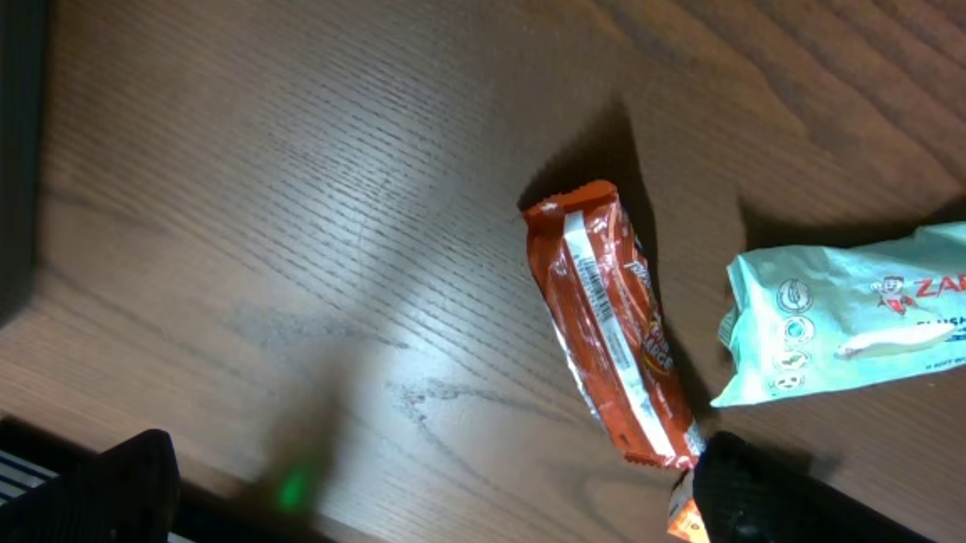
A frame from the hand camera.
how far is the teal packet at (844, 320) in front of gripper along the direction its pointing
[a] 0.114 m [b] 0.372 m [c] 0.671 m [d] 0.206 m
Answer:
[a] 0.114 m
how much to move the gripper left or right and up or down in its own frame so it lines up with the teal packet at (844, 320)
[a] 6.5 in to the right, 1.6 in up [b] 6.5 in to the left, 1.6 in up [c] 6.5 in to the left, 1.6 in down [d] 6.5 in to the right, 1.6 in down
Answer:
[d] 6.5 in to the right, 1.6 in down
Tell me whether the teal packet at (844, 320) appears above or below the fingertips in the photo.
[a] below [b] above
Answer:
[b] above
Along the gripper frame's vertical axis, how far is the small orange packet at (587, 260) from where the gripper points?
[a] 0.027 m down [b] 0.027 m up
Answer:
[a] 0.027 m down
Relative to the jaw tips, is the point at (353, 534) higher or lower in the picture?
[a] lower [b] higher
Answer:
[a] lower
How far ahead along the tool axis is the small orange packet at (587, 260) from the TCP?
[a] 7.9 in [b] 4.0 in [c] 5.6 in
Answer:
[c] 5.6 in
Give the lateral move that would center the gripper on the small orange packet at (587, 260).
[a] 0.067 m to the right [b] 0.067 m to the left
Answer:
[a] 0.067 m to the right
